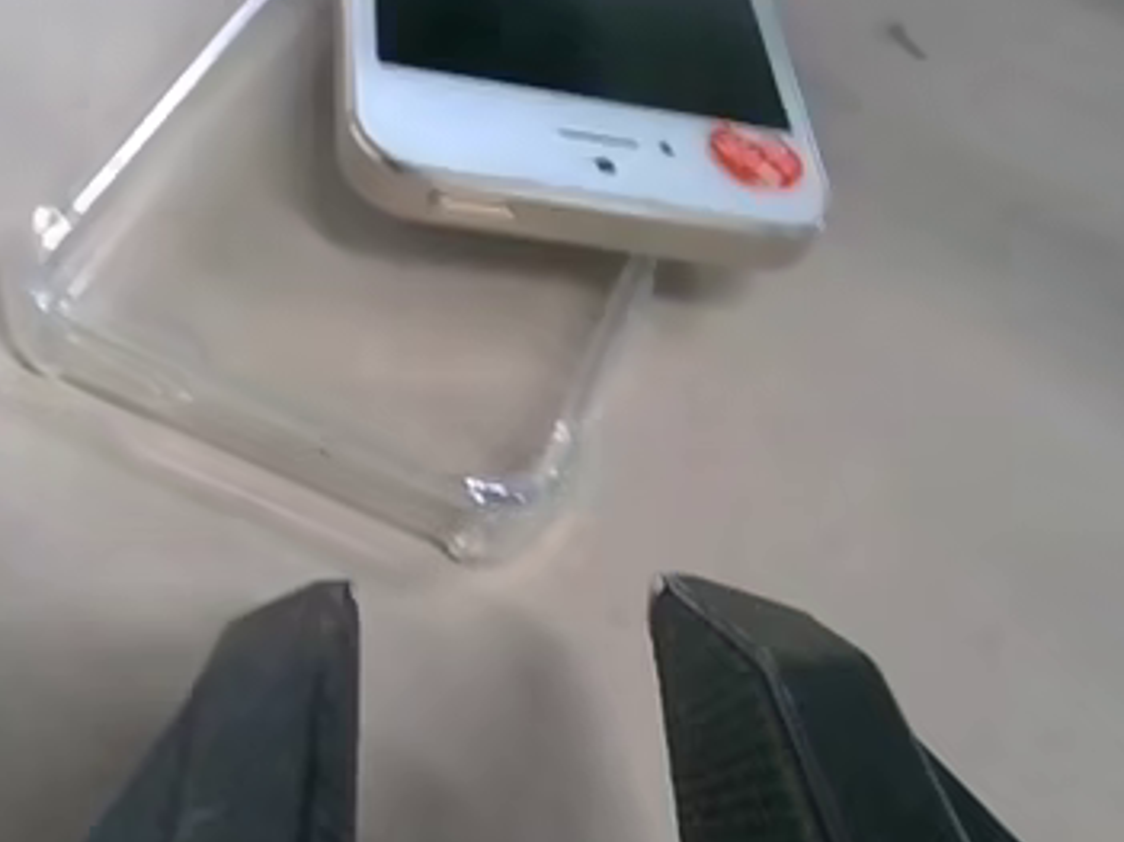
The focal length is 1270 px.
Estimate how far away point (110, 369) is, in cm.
11.8
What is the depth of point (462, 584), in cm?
11.4
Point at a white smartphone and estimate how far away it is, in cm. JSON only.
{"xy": [565, 56], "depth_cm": 13.5}
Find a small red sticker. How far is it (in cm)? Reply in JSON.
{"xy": [763, 161], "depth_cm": 13.2}
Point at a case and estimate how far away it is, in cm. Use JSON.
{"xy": [408, 369], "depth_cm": 12.7}
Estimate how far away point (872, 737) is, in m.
0.07
